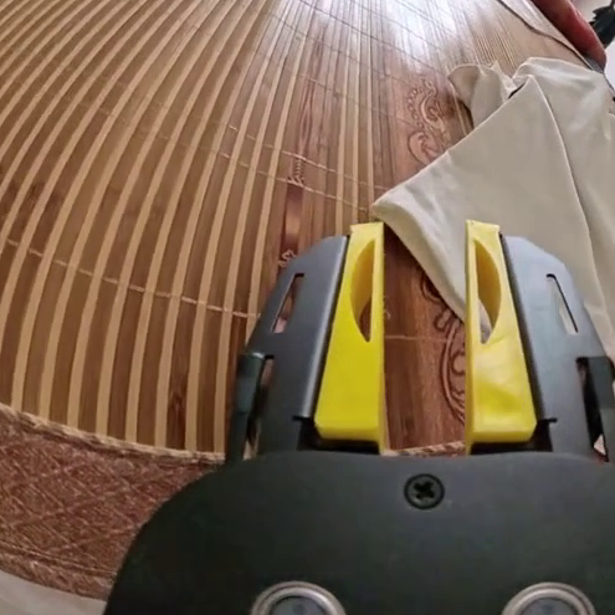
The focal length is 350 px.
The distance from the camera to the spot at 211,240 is 0.18 m.
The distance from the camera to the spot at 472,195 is 0.27 m.
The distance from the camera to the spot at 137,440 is 0.14 m.
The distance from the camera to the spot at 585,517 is 0.04 m.
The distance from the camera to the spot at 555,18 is 0.93 m.
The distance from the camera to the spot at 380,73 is 0.29 m.
